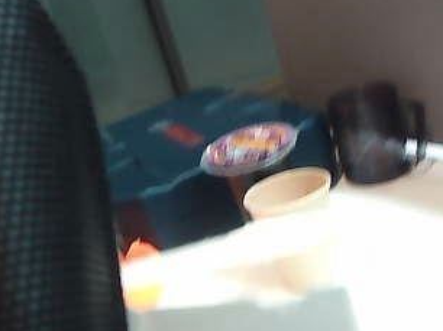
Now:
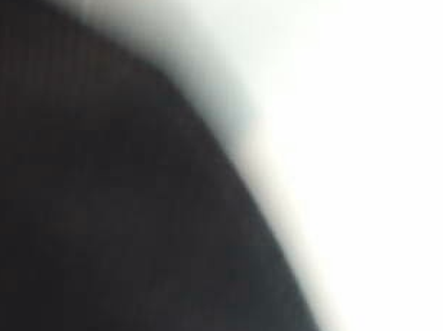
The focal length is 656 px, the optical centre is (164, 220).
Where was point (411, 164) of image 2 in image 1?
out of view
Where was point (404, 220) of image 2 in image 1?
out of view
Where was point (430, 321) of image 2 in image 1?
out of view
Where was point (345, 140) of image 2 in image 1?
out of view
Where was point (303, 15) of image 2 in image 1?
out of view
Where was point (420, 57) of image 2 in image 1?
out of view
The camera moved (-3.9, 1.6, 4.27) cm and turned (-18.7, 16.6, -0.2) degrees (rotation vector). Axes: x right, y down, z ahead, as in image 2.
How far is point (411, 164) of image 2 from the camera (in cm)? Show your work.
In image 1: out of view, so can't triangulate
Depth by eye: about 39.8 cm
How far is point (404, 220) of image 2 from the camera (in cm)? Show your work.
In image 1: out of view, so can't triangulate
Depth by eye: about 36.9 cm
